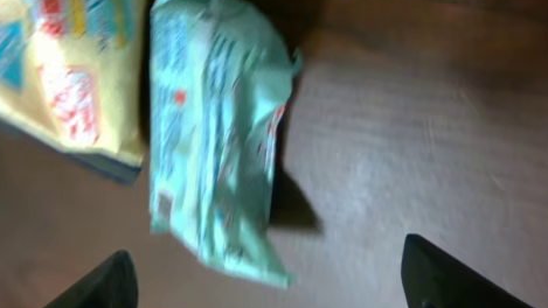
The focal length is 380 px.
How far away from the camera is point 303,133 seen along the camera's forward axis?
0.154 meters

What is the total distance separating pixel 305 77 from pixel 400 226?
0.226ft

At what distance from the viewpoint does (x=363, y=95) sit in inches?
5.41

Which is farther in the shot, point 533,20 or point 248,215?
point 248,215

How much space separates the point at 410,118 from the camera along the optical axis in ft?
0.439

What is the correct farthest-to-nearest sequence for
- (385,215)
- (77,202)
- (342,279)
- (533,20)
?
(77,202) > (342,279) > (385,215) > (533,20)

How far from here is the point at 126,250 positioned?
23.7 cm

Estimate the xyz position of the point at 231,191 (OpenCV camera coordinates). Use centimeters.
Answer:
(-1.6, 1.4, 14.1)

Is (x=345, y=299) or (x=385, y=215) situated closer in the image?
(x=385, y=215)

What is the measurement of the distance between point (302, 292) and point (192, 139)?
0.097m

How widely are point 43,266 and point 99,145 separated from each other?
190 millimetres

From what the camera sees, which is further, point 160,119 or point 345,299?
point 345,299

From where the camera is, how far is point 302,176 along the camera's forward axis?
0.531ft

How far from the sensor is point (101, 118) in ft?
0.521

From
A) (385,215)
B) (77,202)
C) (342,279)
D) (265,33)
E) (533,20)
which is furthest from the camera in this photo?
(77,202)

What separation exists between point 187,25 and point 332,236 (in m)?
0.105

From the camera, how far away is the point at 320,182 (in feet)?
0.522

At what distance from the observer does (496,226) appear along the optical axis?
13.6 cm

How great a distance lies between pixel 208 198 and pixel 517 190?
105 mm

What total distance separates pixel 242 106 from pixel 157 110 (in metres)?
0.036

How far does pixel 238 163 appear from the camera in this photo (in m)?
0.139

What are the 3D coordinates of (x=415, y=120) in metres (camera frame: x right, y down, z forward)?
(0.049, -0.012, 0.133)

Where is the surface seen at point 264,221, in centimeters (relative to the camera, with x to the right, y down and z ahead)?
(-0.4, 2.7, 15.4)
